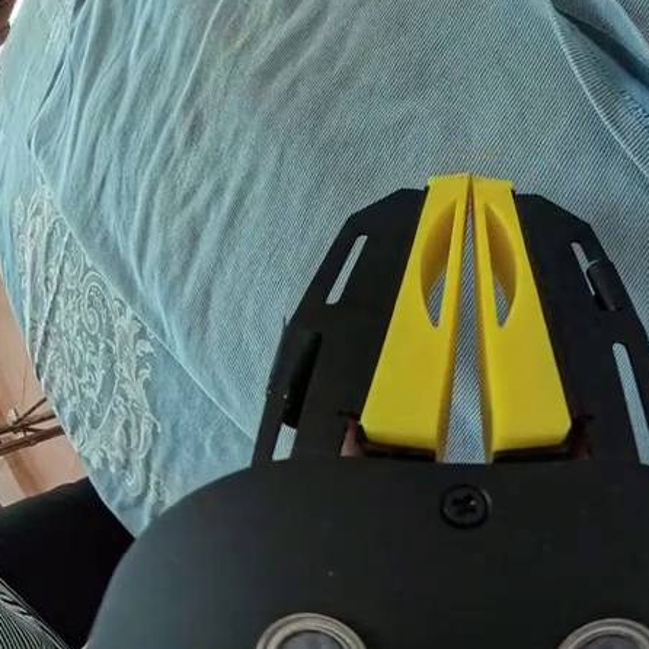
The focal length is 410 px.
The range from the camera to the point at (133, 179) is 46cm.
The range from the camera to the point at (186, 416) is 58cm.
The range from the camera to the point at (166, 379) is 58cm.
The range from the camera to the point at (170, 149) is 42cm.
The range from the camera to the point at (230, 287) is 40cm.
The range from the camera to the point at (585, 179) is 22cm.
